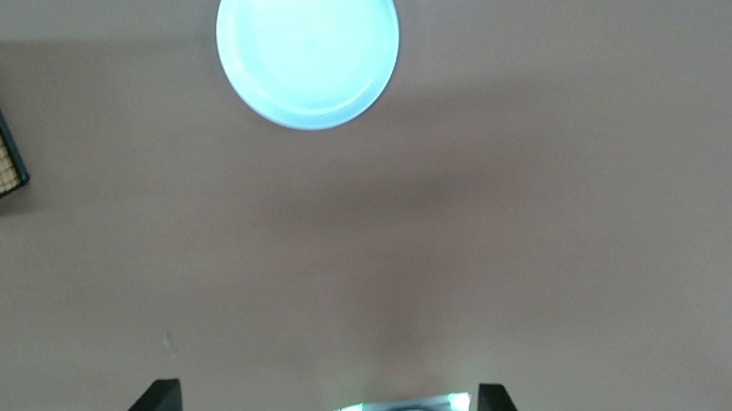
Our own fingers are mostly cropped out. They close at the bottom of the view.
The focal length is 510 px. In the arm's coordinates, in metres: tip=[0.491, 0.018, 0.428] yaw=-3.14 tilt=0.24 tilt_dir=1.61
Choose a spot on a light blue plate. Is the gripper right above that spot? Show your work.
Light blue plate: at (308, 27)
Going straight down, the gripper lands at: (350, 132)
Offset right in the image ≈ -0.043 m
Offset up in the image ≈ 0.112 m
Image right, in the arm's axes = (cos(yaw), sin(yaw)) = (cos(-3.14), sin(-3.14)) = (-1.000, -0.002)
Image up, in the arm's axes = (-sin(yaw), cos(yaw)) = (0.002, -1.000)
Move = offset right × image right + offset up × image up = -0.043 × (-1.000, -0.002) + 0.112 × (0.002, -1.000) = (0.043, -0.112) m
Target = tip + move = (0.491, 0.018) + (0.043, -0.112) = (0.534, -0.094) m
Length of the move = √(0.043² + (-0.112)²) = 0.120 m
Lined up (within 0.02 m)? 0.120 ≥ 0.02, so no
